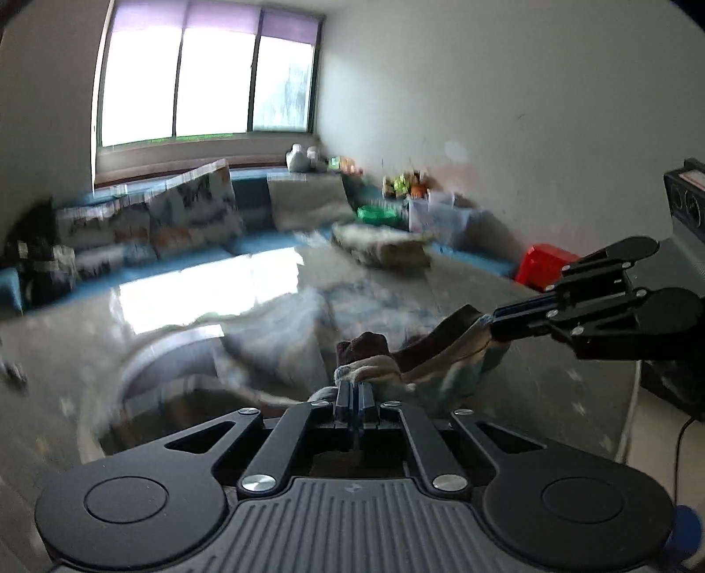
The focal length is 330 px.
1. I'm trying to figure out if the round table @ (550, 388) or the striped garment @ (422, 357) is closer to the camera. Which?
striped garment
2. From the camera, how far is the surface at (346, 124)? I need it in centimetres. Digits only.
258.2
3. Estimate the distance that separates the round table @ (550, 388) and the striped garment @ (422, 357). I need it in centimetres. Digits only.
24.7
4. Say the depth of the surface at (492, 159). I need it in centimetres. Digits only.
175.0
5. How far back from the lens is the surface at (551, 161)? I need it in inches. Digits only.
57.7
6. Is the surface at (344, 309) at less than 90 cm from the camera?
yes
